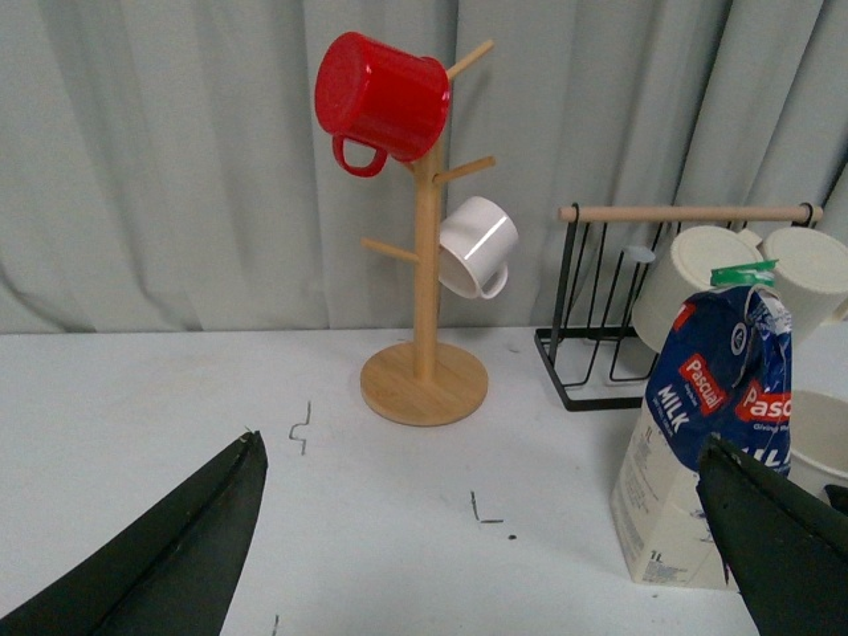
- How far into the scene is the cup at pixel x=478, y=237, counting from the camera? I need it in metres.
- Maybe 0.458 metres.
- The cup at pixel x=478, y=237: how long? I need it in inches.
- 3.6 inches end to end.
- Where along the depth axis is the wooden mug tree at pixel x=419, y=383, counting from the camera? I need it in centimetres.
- It's roughly 50.8 centimetres from the lens.
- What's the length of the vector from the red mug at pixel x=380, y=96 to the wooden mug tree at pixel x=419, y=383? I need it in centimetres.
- Estimated: 26.8 centimetres.
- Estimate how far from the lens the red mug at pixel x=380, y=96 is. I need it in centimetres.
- I'd say 33.1 centimetres.
